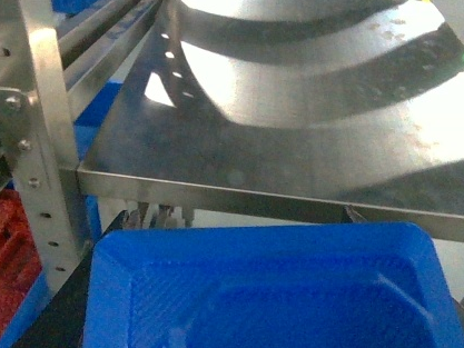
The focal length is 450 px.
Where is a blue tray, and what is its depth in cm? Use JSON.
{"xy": [279, 309], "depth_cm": 6.0}
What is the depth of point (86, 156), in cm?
49.9
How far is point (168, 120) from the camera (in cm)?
56.2
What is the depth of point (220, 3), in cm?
89.6
